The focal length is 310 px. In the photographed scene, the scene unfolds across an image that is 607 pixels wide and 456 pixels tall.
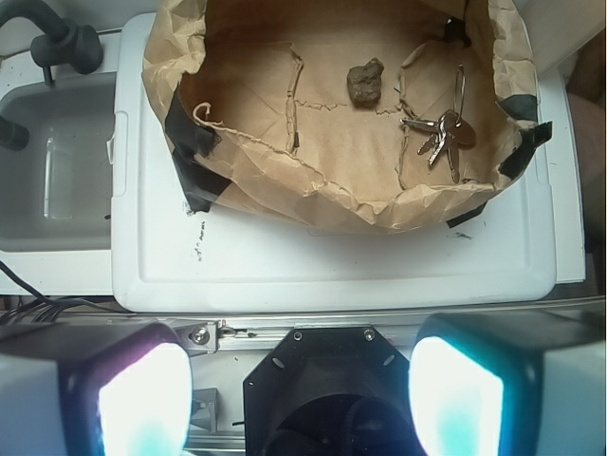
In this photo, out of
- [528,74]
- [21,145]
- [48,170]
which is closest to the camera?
[528,74]

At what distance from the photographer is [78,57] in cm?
29.1

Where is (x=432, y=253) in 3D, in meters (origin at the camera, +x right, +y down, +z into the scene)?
(0.128, 0.018, 0.274)

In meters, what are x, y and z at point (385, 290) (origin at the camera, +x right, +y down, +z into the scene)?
(0.085, 0.050, 0.273)

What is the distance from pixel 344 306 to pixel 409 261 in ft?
0.227

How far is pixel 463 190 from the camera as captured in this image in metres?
0.170

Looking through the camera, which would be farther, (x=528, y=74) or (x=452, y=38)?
(x=452, y=38)

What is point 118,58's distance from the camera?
30.9cm

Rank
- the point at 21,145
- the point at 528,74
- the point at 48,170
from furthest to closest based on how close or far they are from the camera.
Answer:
the point at 48,170 > the point at 21,145 > the point at 528,74

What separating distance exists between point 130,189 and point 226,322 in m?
0.153

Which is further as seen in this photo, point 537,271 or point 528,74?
point 537,271

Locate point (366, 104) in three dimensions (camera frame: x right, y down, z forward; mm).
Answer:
(73, -119, 286)

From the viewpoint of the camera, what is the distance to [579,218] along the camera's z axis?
0.271 meters

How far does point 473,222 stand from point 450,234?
0.024 meters

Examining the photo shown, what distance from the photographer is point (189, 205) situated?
287mm

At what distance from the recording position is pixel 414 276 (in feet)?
0.897

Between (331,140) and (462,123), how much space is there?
0.389 feet

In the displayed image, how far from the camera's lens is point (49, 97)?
1.075ft

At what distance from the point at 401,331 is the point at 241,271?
0.151 meters

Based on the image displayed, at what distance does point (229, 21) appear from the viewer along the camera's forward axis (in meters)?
0.275

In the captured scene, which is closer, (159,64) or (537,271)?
(159,64)

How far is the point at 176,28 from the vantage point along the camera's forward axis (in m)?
0.183

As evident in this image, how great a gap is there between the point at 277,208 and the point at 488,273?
0.211 meters
